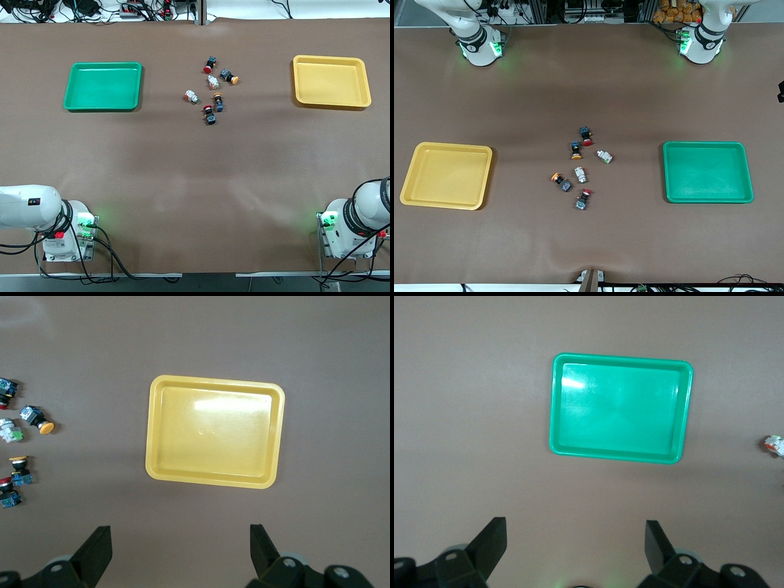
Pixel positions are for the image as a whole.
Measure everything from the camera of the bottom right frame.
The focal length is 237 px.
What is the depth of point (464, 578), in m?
0.086
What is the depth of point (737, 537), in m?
0.651
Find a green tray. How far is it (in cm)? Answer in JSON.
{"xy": [620, 408], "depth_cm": 60.3}
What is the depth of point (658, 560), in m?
0.121
